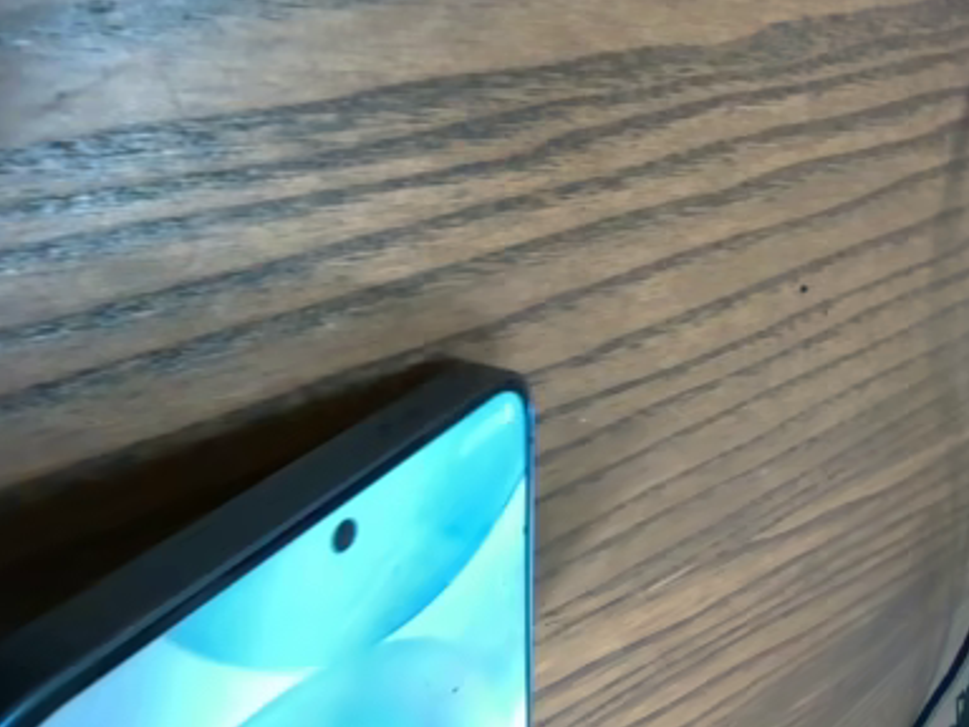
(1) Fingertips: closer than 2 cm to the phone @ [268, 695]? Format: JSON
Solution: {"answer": false}
